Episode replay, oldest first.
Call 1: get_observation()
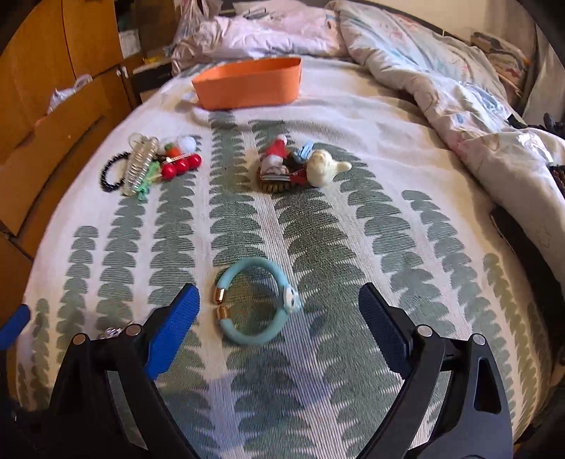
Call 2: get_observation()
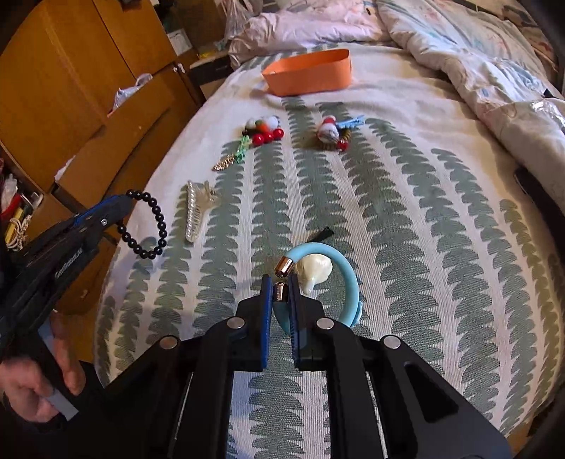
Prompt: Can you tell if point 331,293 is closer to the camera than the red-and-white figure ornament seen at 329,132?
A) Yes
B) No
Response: A)

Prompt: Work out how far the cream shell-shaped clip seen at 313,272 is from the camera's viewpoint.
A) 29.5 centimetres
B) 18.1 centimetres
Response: B)

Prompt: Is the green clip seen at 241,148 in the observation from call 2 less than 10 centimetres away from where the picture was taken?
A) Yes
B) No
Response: B)

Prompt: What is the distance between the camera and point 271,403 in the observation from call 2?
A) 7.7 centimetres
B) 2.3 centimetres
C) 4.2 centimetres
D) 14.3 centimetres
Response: D)

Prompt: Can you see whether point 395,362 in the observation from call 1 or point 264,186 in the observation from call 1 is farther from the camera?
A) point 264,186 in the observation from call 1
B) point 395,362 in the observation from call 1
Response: A)

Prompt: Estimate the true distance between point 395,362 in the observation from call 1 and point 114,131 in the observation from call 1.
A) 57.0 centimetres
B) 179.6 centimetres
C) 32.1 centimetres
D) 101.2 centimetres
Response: A)

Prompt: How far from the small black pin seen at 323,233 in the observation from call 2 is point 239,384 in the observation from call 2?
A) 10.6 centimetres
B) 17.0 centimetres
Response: B)

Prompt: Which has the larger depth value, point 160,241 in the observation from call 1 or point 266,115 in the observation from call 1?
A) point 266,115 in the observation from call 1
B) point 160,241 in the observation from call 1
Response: A)

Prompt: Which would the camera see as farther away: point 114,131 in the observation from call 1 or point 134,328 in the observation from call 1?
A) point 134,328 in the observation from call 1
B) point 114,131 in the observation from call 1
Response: B)

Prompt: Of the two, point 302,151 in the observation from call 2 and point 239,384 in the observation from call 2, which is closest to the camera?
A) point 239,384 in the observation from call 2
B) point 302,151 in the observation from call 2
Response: A)

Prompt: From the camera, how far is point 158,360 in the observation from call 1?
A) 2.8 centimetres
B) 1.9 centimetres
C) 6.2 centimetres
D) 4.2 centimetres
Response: C)

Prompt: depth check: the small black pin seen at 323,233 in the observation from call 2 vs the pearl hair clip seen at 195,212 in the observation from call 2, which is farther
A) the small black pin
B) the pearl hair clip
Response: B)

